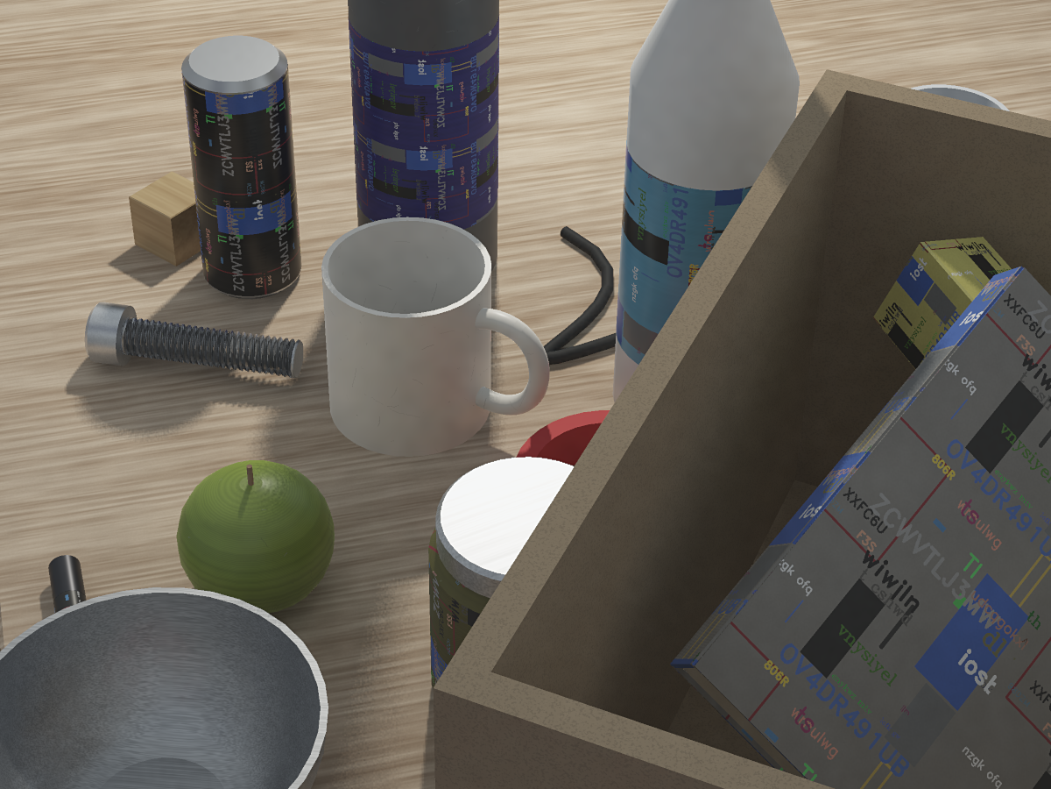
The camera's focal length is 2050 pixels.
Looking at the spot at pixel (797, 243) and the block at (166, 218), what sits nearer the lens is the spot at pixel (797, 243).
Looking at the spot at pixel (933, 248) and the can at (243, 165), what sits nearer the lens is the spot at pixel (933, 248).
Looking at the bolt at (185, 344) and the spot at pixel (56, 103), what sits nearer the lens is the bolt at (185, 344).
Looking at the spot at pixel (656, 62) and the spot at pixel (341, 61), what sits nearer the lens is the spot at pixel (656, 62).
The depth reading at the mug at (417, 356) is 960 mm.
